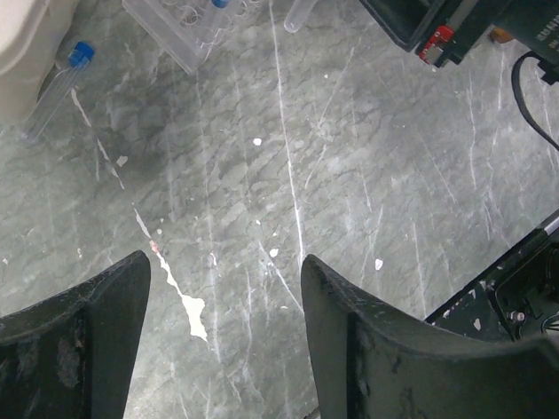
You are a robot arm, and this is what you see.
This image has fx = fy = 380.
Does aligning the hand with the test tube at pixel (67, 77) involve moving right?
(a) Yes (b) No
(b) No
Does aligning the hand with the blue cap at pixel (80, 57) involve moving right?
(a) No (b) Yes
(a) No
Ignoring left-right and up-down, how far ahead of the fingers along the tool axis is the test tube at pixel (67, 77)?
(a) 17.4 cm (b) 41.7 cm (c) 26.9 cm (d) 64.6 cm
(a) 17.4 cm
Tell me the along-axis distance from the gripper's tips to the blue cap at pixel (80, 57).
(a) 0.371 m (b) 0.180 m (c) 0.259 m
(b) 0.180 m
